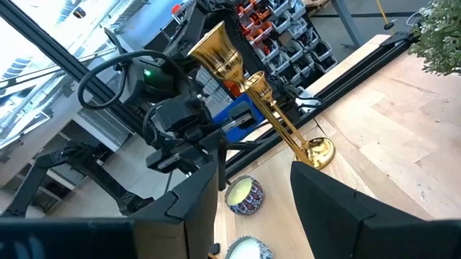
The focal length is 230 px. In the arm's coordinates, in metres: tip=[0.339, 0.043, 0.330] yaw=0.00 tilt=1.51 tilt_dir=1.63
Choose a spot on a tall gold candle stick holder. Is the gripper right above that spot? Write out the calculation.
Tall gold candle stick holder: pixel (215, 51)
Where the gripper would land: below the picture
Offset right in the picture ≈ 0.014 m
Offset up in the picture ≈ 0.067 m
Picture right, in the arm's axes = (cos(yaw), sin(yaw)) = (cos(0.00), sin(0.00)) = (1.000, 0.000)
Picture up, in the arm's axes = (-sin(yaw), cos(yaw)) = (0.000, 1.000)
Move = offset right × picture right + offset up × picture up = 0.014 × (1.000, 0.000) + 0.067 × (0.000, 1.000) = (0.014, 0.067) m
Goal = tip + move = (0.339, 0.043) + (0.014, 0.067) = (0.353, 0.110) m
Distance to move = √(0.014² + 0.067²) = 0.068 m
Lined up (within 0.02 m)? 0.068 ≥ 0.02, so no
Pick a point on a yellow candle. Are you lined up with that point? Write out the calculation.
Yellow candle: pixel (239, 193)
Where the gripper would land: below the picture
Offset right in the picture ≈ -0.123 m
Offset up in the picture ≈ 0.200 m
Picture right, in the arm's axes = (cos(yaw), sin(yaw)) = (cos(0.00), sin(0.00)) = (1.000, 0.000)
Picture up, in the arm's axes = (-sin(yaw), cos(yaw)) = (0.000, 1.000)
Move = offset right × picture right + offset up × picture up = -0.123 × (1.000, 0.000) + 0.200 × (0.000, 1.000) = (-0.123, 0.200) m
Goal = tip + move = (0.339, 0.043) + (-0.123, 0.200) = (0.216, 0.243) m
Distance to move = √((-0.123)² + 0.200²) = 0.235 m
Lined up (within 0.02 m)? 0.235 ≥ 0.02, so no
